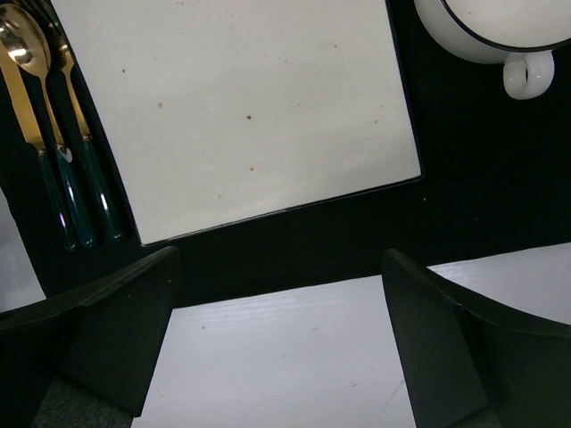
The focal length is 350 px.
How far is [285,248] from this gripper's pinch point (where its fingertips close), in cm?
11.9

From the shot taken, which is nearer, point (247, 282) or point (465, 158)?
point (465, 158)

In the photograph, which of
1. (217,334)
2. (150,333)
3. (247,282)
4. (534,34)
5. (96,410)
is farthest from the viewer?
(217,334)

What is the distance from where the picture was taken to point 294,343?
0.983ft

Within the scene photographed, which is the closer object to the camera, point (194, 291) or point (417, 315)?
point (417, 315)

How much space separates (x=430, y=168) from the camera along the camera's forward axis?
23.8 cm

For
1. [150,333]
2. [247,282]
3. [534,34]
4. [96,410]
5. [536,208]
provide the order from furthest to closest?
[247,282], [536,208], [534,34], [150,333], [96,410]

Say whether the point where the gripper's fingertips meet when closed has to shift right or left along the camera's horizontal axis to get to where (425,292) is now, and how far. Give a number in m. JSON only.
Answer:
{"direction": "right", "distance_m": 0.042}

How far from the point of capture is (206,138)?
0.826 feet

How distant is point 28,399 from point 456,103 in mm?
248

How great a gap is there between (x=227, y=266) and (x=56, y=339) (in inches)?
8.03

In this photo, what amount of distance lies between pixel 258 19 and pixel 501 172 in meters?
0.190

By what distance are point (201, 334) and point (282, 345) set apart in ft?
0.241

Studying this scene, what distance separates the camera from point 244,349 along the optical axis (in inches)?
12.14

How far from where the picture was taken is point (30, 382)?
6.9cm

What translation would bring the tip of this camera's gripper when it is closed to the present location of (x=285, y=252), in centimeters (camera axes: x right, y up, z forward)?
(-0.1, -1.3, 11.9)

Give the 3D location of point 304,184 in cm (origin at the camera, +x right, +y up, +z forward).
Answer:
(0.8, 1.9, 24.7)

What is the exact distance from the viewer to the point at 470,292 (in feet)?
0.304

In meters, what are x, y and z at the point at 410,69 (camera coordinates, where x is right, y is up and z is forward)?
(0.076, 0.092, 0.225)

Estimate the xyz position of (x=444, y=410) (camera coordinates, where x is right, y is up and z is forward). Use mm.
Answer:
(37, -49, 84)

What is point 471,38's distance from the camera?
0.593 feet

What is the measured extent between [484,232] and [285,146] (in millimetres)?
151

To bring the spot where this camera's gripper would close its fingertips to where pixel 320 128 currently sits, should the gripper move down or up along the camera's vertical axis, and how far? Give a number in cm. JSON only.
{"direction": "up", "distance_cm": 7.5}

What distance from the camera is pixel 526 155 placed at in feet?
0.744

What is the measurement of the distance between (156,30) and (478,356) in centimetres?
26.2

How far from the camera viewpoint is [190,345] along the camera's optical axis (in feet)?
1.033
